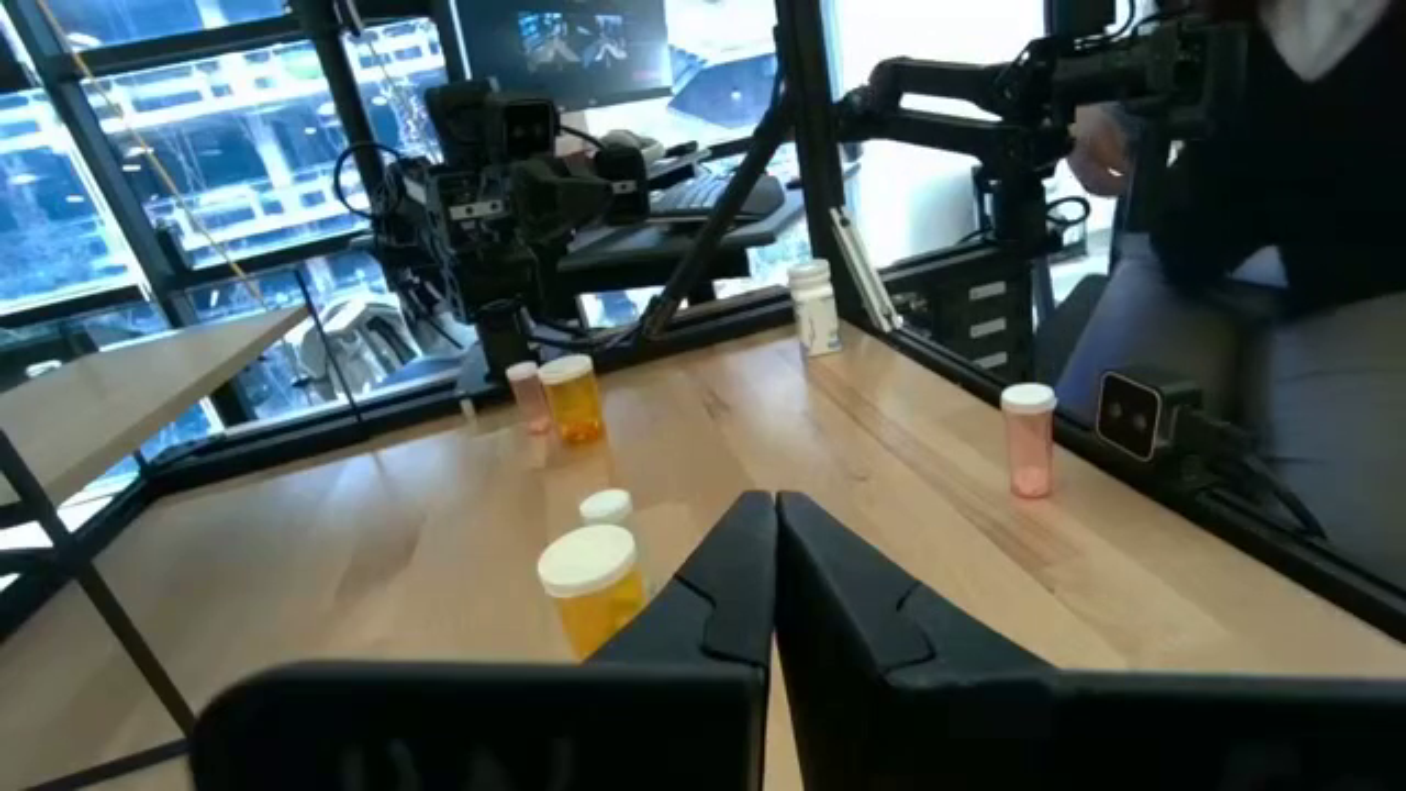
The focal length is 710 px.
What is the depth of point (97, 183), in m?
1.943
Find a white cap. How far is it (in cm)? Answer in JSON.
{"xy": [587, 559], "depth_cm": 32.3}
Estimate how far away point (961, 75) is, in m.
0.602
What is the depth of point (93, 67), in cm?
187.6
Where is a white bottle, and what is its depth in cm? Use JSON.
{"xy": [813, 293], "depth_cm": 66.5}
